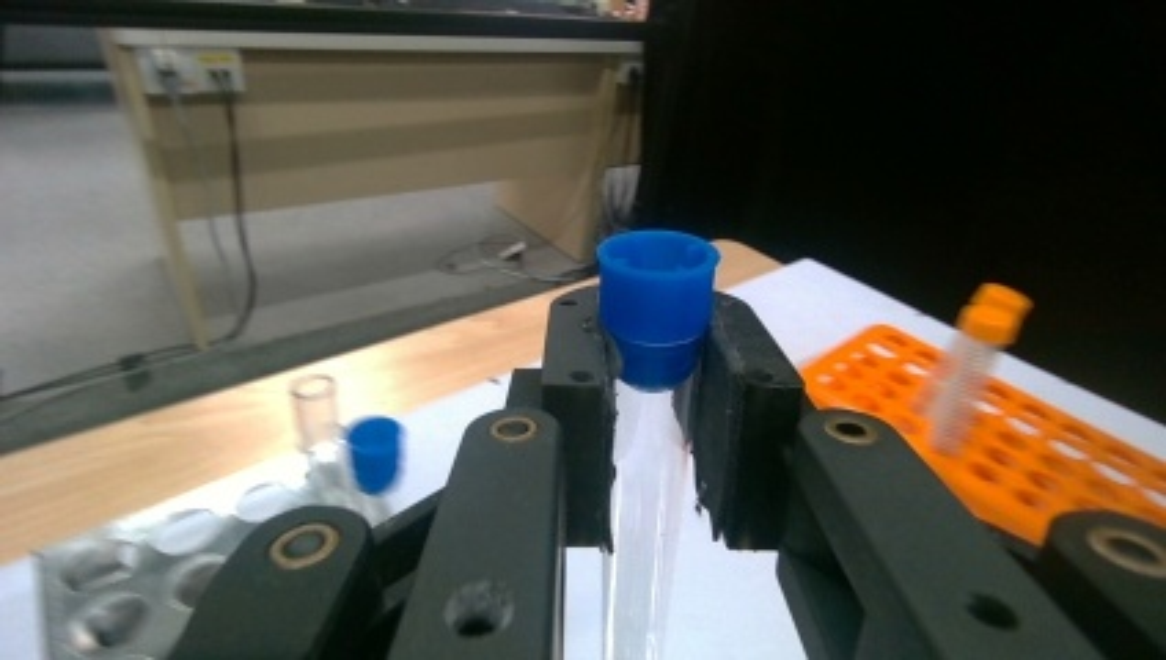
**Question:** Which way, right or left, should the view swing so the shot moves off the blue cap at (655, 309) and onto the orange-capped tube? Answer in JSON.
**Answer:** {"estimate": "right"}

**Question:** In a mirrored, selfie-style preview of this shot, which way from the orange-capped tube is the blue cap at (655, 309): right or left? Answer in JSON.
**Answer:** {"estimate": "right"}

